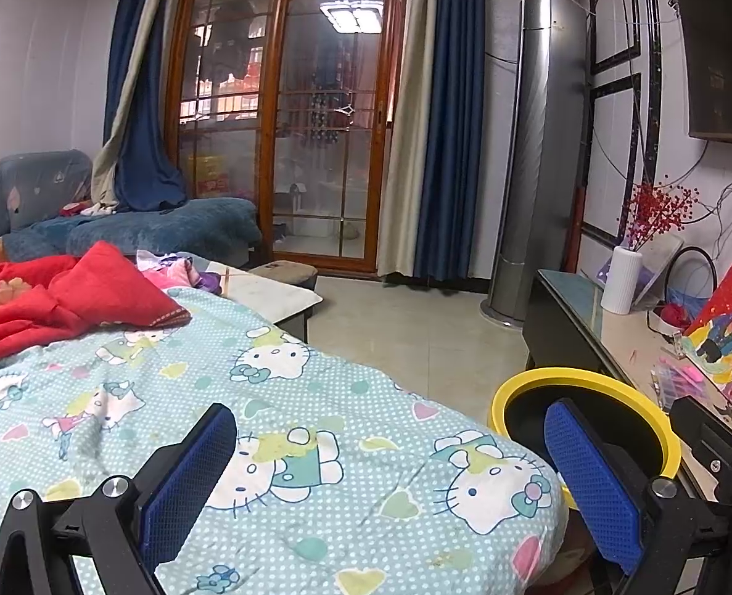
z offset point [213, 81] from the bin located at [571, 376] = 1.79 m.
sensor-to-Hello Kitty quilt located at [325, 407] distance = 0.35 m.
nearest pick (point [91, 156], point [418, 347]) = Point [418, 347].
